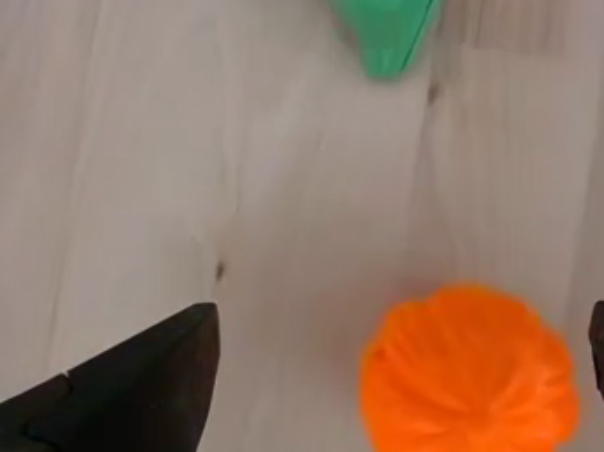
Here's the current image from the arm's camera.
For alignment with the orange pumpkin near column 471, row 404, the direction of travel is right.
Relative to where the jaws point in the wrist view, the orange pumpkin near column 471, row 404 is 0.6 in down.
